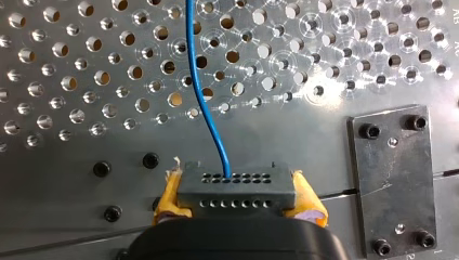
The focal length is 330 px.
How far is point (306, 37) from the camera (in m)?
0.200
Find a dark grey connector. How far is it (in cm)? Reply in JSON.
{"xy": [235, 187], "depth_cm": 11.2}
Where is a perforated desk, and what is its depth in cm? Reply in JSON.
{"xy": [65, 81], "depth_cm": 19.6}
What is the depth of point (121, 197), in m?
0.210
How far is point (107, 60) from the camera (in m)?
0.196
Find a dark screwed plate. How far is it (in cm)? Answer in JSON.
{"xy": [392, 183], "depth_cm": 21.4}
